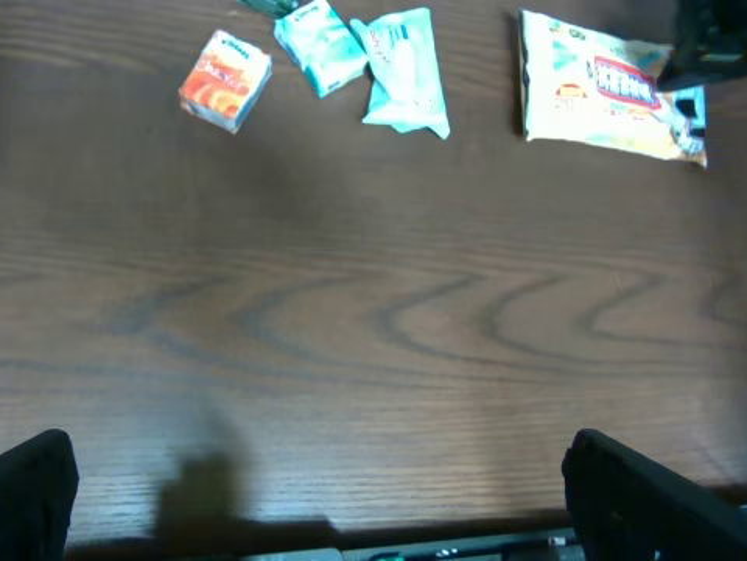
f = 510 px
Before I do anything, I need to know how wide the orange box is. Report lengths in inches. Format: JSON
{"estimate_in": 2.2}
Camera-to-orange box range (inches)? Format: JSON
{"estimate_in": 16.5}
